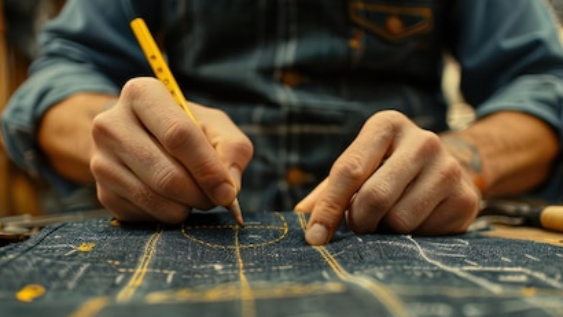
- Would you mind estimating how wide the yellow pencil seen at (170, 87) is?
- ~0.9 cm.
